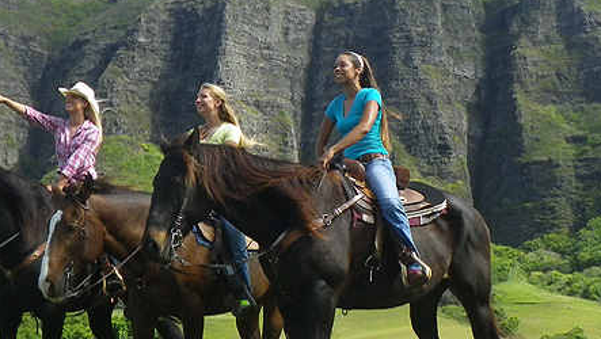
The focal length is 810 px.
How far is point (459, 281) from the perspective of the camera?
949cm

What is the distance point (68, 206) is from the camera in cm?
798

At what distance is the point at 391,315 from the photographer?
58144mm

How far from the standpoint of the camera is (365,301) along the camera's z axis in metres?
8.49

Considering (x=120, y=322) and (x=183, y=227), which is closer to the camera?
(x=183, y=227)

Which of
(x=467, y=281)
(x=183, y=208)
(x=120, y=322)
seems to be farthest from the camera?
(x=120, y=322)

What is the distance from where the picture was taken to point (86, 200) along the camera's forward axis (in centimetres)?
817

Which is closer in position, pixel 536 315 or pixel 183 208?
pixel 183 208

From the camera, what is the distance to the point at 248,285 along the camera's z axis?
8370mm

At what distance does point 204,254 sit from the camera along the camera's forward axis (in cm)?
849

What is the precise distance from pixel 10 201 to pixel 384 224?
4124 mm

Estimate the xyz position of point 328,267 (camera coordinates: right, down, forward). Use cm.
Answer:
(25, 91, 763)

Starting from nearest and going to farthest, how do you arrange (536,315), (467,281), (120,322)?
1. (467,281)
2. (120,322)
3. (536,315)

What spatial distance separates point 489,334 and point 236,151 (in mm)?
3940

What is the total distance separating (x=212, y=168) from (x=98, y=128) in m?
2.81

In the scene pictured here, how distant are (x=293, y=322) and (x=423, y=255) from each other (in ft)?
5.92

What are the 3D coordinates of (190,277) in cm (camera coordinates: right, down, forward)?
(-112, 109, 822)

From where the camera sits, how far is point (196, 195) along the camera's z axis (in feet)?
24.3

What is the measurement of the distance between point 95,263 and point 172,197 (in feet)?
5.92

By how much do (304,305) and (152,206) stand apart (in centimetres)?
169

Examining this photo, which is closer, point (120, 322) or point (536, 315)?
point (120, 322)

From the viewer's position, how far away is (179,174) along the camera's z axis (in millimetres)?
7285

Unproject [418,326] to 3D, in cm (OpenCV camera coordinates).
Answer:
(137, 184, 984)
